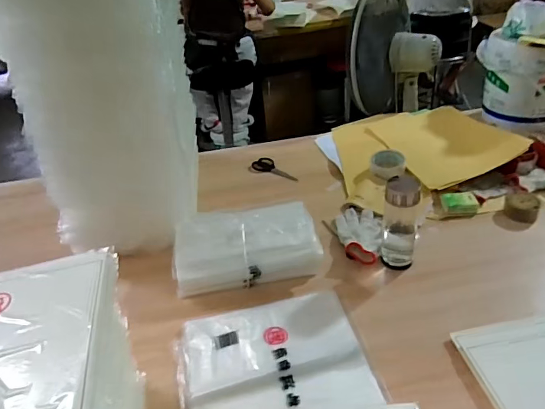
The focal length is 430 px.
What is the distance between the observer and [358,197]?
1.065m

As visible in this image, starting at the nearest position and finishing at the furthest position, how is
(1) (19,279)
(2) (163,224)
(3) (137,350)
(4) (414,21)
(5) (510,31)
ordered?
(1) (19,279)
(3) (137,350)
(2) (163,224)
(5) (510,31)
(4) (414,21)

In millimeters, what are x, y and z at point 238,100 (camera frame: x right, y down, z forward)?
(-208, -644, 2672)

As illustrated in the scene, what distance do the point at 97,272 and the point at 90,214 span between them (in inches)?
19.71

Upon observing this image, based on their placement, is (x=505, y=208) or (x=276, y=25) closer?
(x=505, y=208)

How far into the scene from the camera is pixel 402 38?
4.400 ft

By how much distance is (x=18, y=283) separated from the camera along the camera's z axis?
52.2 centimetres

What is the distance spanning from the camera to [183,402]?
68.1 cm

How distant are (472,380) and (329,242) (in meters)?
0.395

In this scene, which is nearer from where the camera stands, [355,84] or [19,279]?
[19,279]

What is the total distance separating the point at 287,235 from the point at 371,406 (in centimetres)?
33.6

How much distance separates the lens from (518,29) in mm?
1180

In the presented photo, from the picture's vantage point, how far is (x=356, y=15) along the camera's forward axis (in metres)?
1.287

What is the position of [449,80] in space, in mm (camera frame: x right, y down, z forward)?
(1033, -724, 2528)

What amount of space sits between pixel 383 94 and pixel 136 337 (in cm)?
112.9

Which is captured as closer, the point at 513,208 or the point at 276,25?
the point at 513,208

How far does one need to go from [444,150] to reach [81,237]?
921 mm

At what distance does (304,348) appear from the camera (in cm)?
73.9

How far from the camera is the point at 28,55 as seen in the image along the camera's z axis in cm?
77.6

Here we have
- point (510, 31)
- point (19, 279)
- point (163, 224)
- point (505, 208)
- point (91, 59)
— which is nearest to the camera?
point (19, 279)

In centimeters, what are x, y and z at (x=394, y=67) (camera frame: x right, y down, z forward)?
(39.3, -43.9, 138.9)

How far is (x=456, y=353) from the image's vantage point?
2.305 ft

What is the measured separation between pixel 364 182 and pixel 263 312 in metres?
0.464
